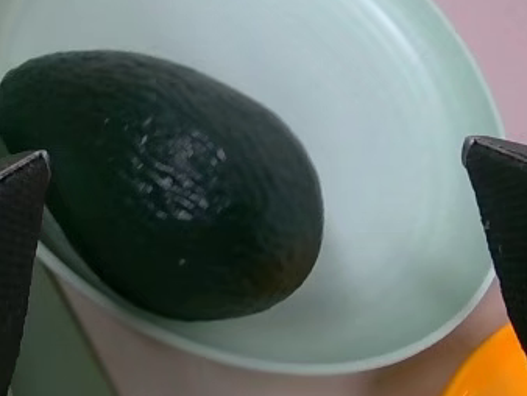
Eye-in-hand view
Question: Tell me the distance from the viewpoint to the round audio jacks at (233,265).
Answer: I don't see any round audio jacks in this image.

